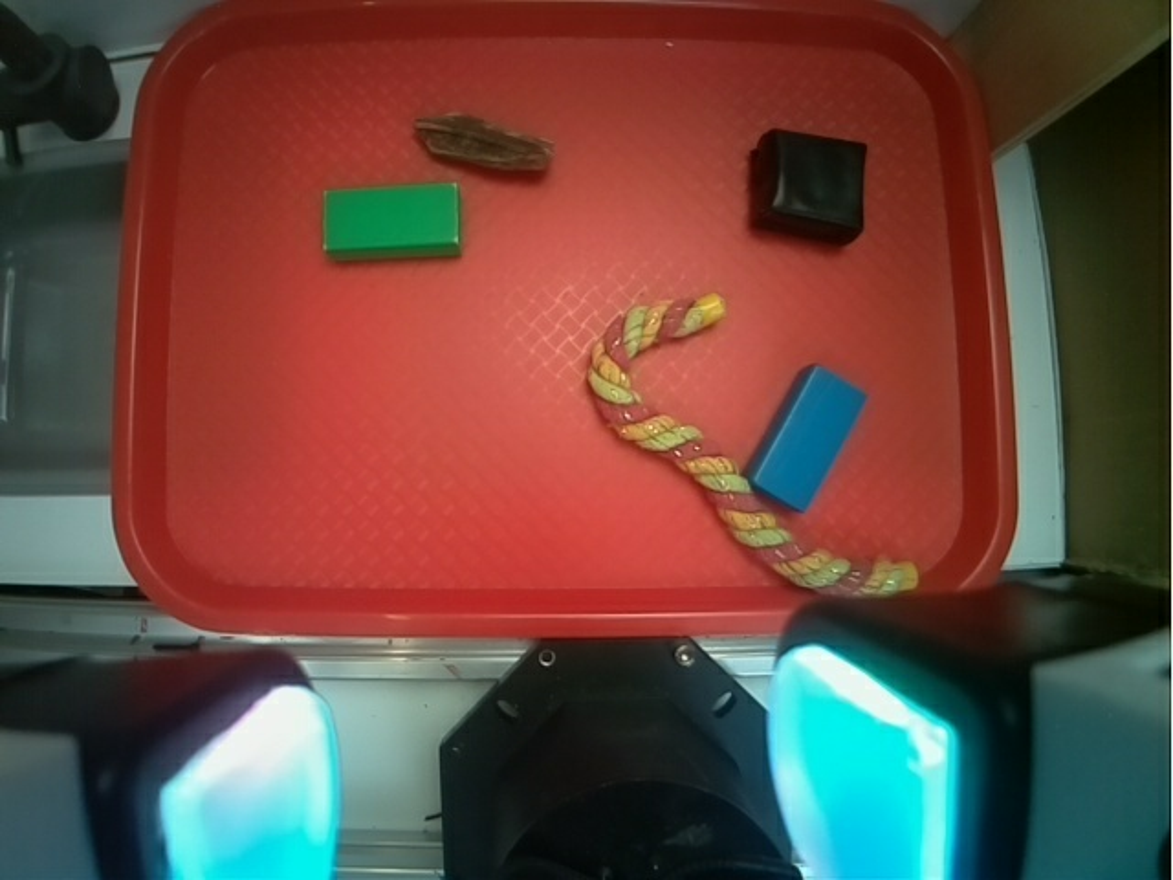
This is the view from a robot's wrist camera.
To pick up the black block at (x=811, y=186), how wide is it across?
4.9 centimeters

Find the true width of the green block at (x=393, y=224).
3.2 centimeters

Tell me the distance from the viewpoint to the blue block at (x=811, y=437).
25.5 centimeters

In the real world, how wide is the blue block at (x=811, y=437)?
3.0 centimeters

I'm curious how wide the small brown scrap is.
2.1 centimeters

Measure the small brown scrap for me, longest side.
6.4 centimeters

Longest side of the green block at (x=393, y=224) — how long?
6.2 centimeters

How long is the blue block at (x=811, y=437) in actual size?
6.1 centimeters

